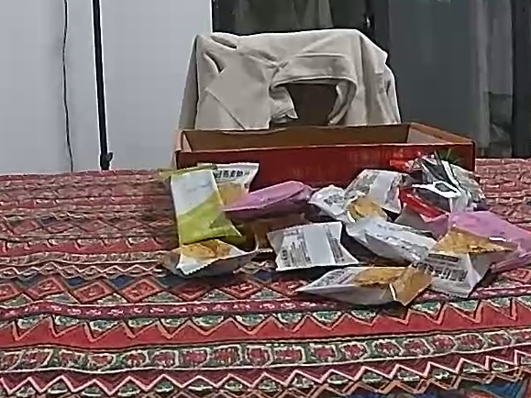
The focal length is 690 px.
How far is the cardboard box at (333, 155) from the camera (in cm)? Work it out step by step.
Actual size ≈ 32.4 cm
Edge pixels: (175, 159), (474, 152)
Apparent size = √((474 - 175)² + (159 - 152)²) = 299 px
Depth = focal length · actual size / apparent size = 690 · 32.4 / 299 = 74.8 cm
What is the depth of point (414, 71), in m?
2.42
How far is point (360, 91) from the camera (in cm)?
162.0
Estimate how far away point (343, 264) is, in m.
0.51
